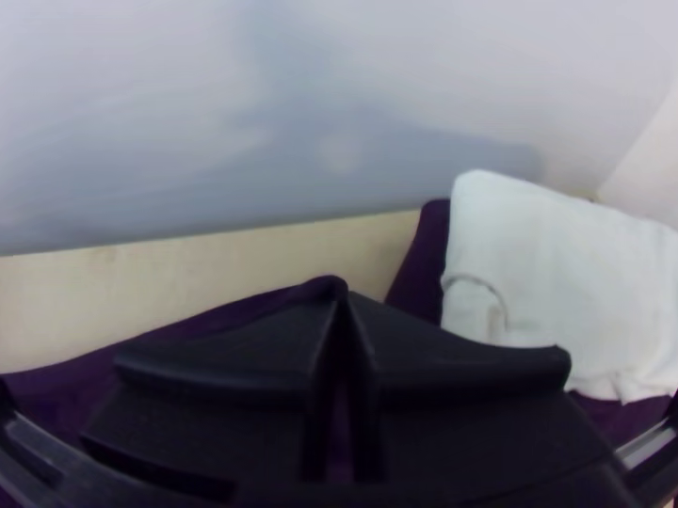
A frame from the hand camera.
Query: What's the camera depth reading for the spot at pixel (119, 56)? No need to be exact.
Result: 222 millimeters.
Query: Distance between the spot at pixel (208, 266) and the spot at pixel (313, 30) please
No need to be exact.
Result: 243 millimeters.
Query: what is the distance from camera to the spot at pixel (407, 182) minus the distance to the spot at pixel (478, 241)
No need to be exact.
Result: 296 millimeters.
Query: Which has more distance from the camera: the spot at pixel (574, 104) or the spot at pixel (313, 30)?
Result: The spot at pixel (574, 104).
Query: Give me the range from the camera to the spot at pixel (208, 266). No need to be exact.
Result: 286 millimeters.
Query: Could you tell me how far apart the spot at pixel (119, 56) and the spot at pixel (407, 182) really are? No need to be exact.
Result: 412 millimeters.
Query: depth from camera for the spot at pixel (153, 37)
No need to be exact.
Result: 216 millimeters.
